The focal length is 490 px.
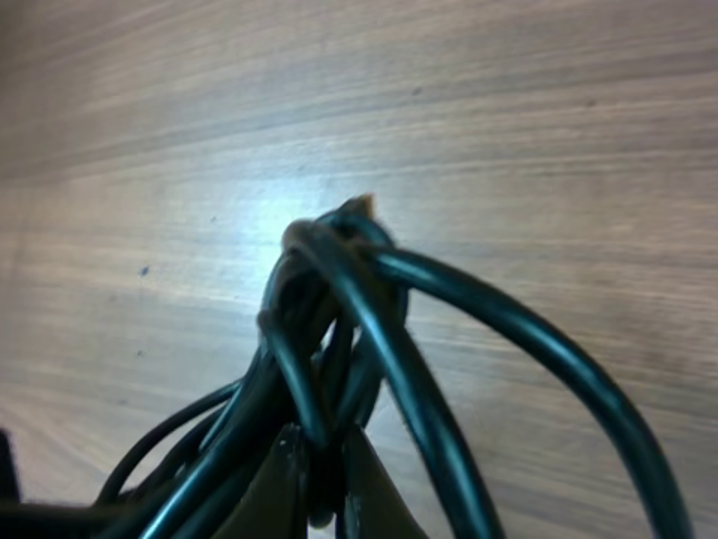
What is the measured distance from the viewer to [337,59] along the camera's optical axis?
1.173 ft

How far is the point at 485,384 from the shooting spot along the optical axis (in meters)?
0.27

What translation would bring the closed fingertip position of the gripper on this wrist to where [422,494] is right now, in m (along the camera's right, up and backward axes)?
(0.042, -0.089, -0.174)

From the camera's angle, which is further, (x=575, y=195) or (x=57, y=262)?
(x=57, y=262)

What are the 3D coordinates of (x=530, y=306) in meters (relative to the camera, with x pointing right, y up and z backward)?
(0.091, -0.020, -0.267)

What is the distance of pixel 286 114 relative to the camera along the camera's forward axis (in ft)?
1.21

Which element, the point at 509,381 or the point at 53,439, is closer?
the point at 509,381

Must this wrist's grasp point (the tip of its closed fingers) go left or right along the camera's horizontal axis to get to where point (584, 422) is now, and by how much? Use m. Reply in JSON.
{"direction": "right", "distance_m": 0.117}

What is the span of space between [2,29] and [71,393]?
21.00 inches

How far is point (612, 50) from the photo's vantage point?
27.6cm

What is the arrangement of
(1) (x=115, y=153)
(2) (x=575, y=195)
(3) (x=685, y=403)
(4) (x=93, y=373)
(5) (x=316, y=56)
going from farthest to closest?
(1) (x=115, y=153)
(4) (x=93, y=373)
(5) (x=316, y=56)
(2) (x=575, y=195)
(3) (x=685, y=403)

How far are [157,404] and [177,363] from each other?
0.04 metres

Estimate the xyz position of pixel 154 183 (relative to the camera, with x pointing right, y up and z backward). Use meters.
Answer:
(-0.181, 0.076, -0.417)

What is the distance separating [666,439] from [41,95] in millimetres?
658

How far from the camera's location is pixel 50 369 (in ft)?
1.41

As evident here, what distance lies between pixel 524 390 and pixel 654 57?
0.620 ft

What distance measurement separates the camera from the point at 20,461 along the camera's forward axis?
420 millimetres

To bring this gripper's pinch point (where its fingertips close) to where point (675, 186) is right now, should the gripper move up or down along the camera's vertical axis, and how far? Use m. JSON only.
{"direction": "up", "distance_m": 0.076}

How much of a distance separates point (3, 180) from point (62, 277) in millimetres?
192

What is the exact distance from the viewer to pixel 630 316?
0.25 m

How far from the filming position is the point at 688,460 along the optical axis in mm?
226

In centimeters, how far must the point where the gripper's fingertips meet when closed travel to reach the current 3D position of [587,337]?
19.9

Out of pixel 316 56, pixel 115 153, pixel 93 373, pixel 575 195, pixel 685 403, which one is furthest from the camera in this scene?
pixel 115 153

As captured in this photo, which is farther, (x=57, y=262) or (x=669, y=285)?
(x=57, y=262)

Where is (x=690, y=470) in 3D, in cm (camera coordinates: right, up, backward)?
(14.6, -8.9, -22.5)

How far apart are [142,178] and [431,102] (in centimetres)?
26.6

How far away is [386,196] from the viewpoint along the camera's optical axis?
31.7cm
